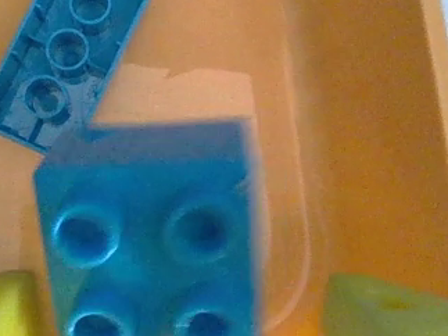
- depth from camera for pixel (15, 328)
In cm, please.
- roughly 9 centimeters
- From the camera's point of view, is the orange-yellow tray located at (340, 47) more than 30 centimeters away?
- no
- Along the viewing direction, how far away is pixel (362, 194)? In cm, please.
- roughly 18 centimeters
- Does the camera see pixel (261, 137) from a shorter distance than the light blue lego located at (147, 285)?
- no
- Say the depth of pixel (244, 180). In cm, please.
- roughly 8 centimeters
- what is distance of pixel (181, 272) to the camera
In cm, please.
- roughly 8 centimeters
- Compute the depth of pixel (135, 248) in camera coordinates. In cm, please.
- roughly 8 centimeters
